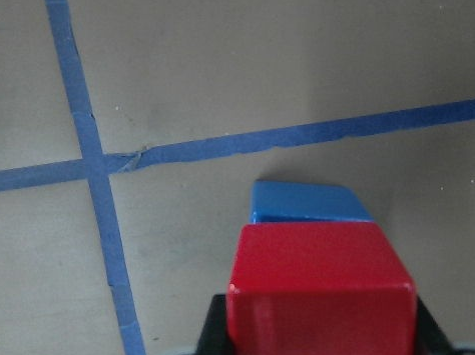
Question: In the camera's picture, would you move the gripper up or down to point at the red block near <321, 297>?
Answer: up

